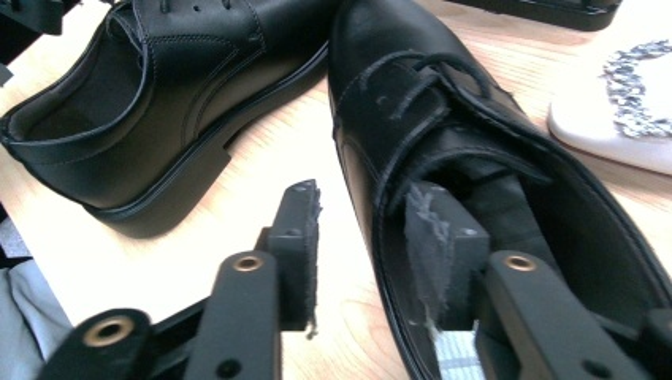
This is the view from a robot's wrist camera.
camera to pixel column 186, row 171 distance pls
about 23.0cm
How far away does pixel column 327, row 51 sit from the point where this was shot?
about 25.6cm
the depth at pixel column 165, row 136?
about 20.5cm
